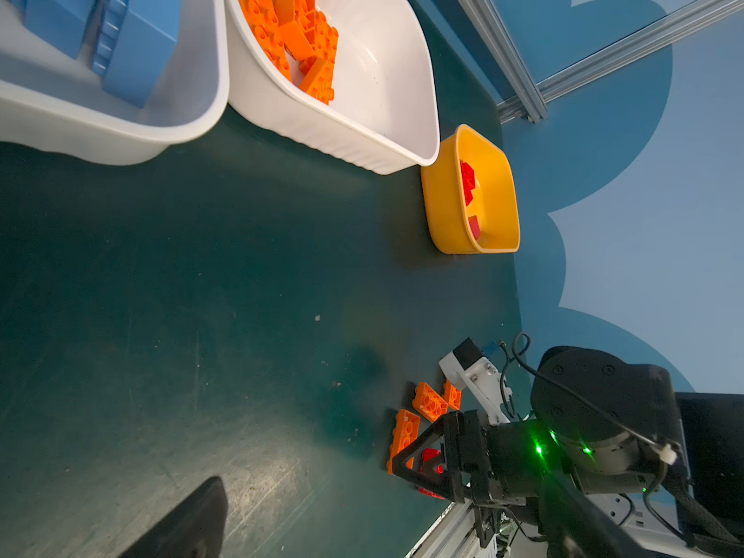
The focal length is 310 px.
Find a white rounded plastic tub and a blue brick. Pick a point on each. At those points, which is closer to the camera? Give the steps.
White rounded plastic tub: at (359, 130), depth: about 25.8 cm
Blue brick: at (59, 20), depth: about 14.6 cm
Compare the depths: 14.6 < 25.8
Answer: blue brick
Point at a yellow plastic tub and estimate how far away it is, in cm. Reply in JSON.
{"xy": [493, 206], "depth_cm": 58.9}
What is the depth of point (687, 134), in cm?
59.9
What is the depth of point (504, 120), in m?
0.784
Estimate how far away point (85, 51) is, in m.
0.169
